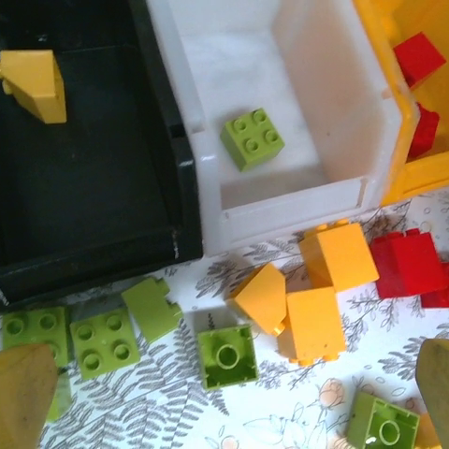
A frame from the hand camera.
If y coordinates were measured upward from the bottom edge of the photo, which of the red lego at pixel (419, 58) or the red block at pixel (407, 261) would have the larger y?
the red lego
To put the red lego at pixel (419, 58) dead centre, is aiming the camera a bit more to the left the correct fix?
no
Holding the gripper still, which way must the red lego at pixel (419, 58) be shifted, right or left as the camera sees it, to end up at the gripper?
left
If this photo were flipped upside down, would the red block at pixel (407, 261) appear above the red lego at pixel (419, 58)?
yes
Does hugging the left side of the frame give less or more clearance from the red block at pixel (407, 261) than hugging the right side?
more
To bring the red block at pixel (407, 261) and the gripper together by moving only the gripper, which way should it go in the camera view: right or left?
right
